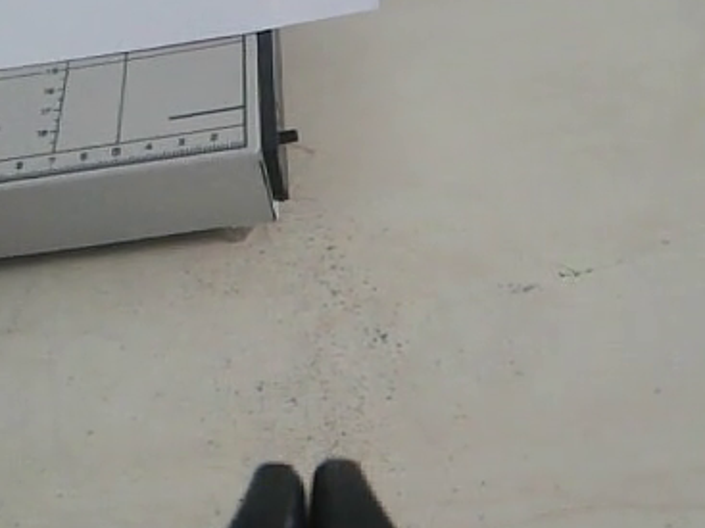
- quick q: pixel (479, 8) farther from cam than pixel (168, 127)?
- yes
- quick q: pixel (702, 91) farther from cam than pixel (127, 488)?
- yes
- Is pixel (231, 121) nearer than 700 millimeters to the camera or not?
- yes
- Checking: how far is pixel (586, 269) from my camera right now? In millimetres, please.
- 278 millimeters.
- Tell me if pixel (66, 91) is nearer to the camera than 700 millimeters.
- yes
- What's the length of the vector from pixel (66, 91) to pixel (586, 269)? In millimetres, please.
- Around 171 millimeters.
